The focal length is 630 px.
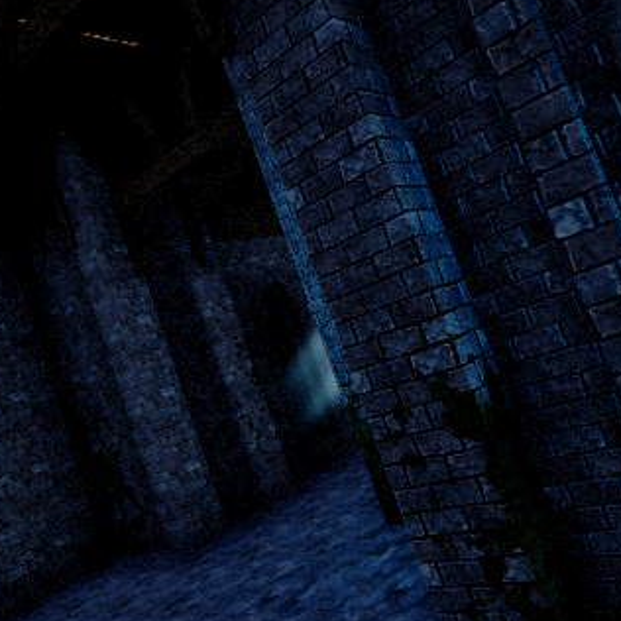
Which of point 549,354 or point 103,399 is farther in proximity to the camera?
point 103,399

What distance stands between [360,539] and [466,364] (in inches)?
215

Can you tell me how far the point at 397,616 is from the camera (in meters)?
6.22

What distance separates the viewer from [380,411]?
16.0ft

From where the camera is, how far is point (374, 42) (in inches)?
193

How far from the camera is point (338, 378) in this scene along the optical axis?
30.1 ft

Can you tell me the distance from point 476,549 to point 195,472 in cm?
863

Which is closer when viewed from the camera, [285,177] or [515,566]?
[515,566]

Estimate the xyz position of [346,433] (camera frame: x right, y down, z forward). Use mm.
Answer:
(992, 3108, 16304)

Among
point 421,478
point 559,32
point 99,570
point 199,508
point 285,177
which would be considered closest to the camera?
point 559,32

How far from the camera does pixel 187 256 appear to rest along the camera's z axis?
1384 cm

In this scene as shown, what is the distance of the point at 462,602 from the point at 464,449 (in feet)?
3.92

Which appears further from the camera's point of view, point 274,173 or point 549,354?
point 274,173

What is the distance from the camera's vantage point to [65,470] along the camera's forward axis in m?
14.0

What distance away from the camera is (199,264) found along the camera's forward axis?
1391cm

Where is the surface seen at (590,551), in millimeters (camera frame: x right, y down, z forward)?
(2046, 1734, 4529)

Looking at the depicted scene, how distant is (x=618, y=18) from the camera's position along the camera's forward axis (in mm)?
3568

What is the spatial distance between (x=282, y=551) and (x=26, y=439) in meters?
6.72

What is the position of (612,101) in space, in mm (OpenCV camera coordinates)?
(1968, -1368, 3911)

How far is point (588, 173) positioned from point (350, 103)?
175 cm

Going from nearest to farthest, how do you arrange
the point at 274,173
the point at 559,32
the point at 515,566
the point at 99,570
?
1. the point at 559,32
2. the point at 515,566
3. the point at 274,173
4. the point at 99,570

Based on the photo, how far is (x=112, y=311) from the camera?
40.5 ft

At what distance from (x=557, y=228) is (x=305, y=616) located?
5146mm
